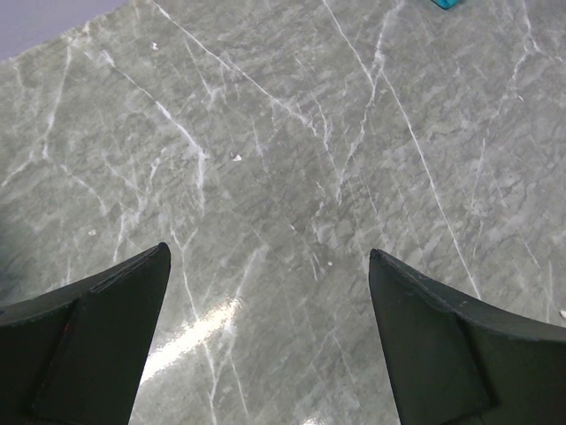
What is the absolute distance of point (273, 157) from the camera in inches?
15.82

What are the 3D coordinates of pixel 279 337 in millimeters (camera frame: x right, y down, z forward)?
(-3, 121, 341)

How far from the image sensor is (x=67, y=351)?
0.080 meters

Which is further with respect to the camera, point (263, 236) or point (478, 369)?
point (263, 236)

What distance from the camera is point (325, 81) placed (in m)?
0.436

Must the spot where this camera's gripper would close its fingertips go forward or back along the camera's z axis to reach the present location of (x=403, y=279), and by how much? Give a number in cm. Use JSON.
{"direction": "back", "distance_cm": 4.3}

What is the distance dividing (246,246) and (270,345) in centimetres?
10.3

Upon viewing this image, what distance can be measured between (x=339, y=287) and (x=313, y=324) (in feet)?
0.150

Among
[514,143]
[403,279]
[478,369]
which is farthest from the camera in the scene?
[514,143]

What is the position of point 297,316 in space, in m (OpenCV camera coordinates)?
(0.016, 0.102, 0.347)

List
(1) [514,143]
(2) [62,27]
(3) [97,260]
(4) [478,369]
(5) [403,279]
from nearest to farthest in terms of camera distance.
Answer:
1. (4) [478,369]
2. (5) [403,279]
3. (3) [97,260]
4. (1) [514,143]
5. (2) [62,27]

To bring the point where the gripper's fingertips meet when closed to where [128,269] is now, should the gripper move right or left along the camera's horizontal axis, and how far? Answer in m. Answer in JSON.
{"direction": "left", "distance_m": 0.044}

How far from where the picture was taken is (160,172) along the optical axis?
15.49 inches

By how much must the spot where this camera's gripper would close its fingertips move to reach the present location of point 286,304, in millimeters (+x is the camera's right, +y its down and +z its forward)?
(11, 73, 202)

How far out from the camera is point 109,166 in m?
0.394

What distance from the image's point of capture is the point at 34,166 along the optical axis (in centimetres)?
39.3

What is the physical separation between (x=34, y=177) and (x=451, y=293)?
0.445 meters

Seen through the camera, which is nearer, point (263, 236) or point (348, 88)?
point (263, 236)

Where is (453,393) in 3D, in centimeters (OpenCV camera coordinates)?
(3.8, 4.0, 7.6)

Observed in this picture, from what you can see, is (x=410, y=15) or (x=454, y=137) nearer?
(x=454, y=137)

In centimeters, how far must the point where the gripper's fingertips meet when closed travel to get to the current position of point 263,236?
22.3

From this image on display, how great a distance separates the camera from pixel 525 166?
405mm

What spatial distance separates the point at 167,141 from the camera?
40.6 centimetres

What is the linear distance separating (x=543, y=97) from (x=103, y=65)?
1.848ft

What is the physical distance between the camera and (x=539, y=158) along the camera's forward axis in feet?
1.338

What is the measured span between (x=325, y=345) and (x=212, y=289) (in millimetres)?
126

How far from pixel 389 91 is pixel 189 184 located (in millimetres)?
272
